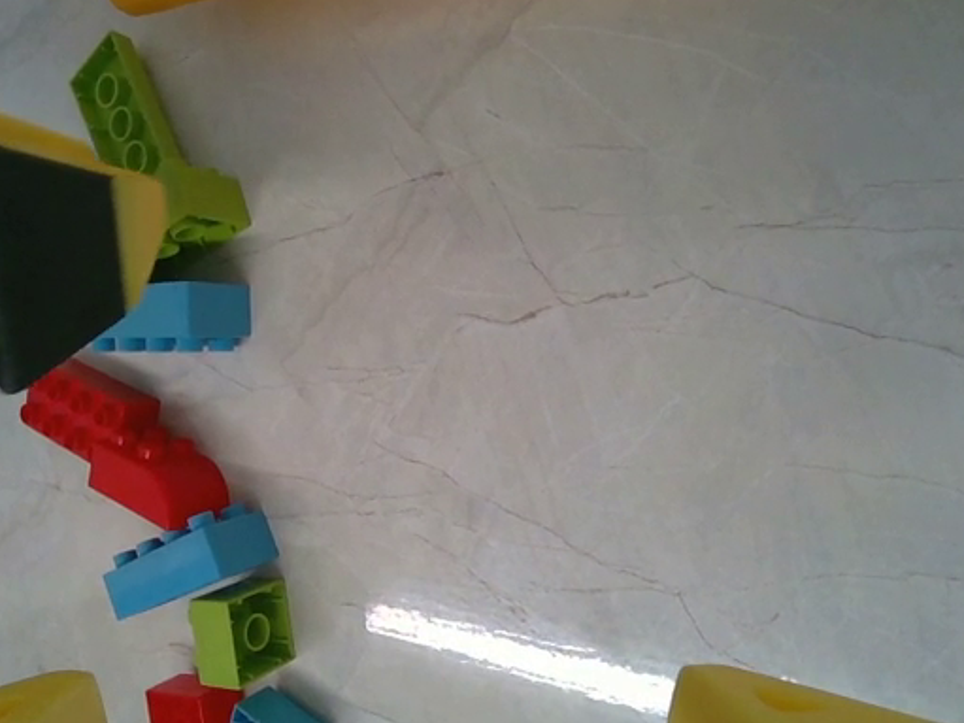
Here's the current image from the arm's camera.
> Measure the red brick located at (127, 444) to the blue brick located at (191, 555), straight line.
55 mm
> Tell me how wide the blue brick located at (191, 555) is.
24 mm
